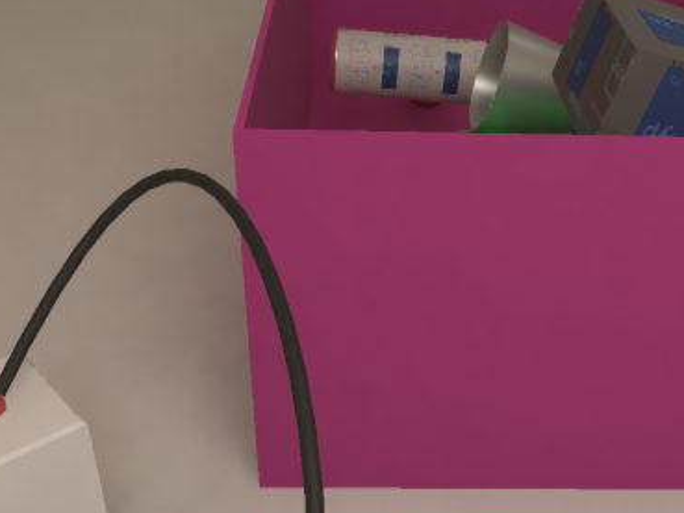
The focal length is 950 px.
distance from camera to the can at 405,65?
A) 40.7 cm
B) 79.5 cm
B
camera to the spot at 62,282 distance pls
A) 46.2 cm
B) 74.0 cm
A
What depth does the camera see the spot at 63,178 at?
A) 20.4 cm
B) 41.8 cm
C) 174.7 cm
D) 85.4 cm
D
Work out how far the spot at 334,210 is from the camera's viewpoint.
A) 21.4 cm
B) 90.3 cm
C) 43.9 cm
C
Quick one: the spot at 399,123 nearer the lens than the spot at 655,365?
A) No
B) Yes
A
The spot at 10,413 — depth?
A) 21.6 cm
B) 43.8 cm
B
